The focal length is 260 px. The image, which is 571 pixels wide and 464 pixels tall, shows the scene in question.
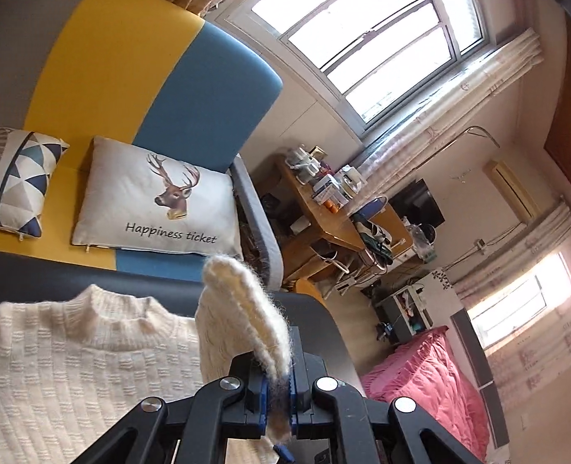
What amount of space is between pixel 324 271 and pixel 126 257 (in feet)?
3.784

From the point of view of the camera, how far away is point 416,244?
6.760 feet

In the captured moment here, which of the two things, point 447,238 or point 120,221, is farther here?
point 447,238

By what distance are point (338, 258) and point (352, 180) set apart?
45.1 centimetres

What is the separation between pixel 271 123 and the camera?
115.8 centimetres

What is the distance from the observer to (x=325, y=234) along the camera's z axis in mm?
1081

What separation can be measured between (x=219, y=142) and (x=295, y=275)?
2.559 ft

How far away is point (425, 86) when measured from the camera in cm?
127.8

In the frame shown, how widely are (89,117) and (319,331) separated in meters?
0.891

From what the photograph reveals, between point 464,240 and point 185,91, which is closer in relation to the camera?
point 185,91

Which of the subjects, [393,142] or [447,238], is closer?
[393,142]

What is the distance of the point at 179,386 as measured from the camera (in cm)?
27.9

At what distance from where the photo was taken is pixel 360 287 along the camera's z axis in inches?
94.46

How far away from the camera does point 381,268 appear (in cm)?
169.8

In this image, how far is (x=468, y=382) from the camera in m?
1.664

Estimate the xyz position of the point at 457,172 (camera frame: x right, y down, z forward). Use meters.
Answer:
(1.698, -0.647, 2.072)

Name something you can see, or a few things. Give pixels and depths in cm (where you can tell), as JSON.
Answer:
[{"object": "deer cushion", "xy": [156, 202], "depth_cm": 60.3}, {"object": "pink bed", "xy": [433, 380], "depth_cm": 103.1}, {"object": "cluttered wooden desk", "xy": [330, 219], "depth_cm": 123.5}, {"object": "cream knit sweater", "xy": [48, 372]}, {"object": "window", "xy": [359, 37]}]

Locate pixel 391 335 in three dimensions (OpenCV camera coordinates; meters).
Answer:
(1.082, 1.011, 2.273)
